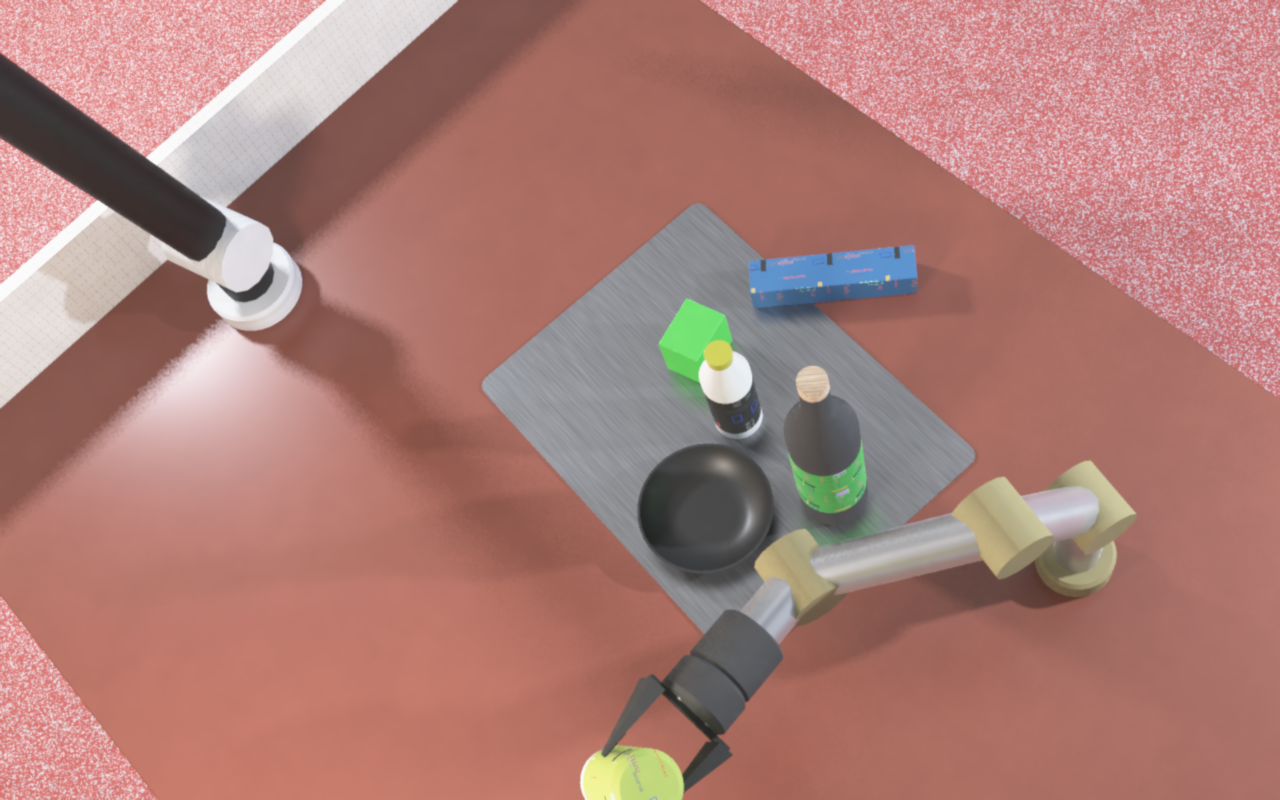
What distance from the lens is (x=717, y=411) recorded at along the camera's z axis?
1.62 meters

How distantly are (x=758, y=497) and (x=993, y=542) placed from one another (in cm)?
40.8

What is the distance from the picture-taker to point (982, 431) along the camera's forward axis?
1628 millimetres

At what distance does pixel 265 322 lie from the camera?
1.85 metres

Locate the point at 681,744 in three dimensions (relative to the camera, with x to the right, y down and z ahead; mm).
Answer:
(44, 367, 1548)

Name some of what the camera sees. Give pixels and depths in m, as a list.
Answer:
- box [833, 276]: 1.696 m
- bottle [730, 391]: 1.566 m

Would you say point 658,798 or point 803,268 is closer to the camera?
point 658,798

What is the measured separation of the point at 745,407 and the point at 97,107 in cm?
208.4

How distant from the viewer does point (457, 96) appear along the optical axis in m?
1.96

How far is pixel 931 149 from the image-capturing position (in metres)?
2.69

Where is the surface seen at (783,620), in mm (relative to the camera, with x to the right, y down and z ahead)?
(131, 201, 1323)

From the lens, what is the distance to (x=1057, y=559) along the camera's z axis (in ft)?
4.96

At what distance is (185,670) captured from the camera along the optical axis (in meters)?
1.69

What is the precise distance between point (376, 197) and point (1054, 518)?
39.98 inches

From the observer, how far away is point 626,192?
1847 millimetres

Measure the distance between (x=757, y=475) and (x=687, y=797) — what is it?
0.36 meters

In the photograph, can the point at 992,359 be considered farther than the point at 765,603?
Yes

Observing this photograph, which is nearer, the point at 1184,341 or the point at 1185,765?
the point at 1185,765
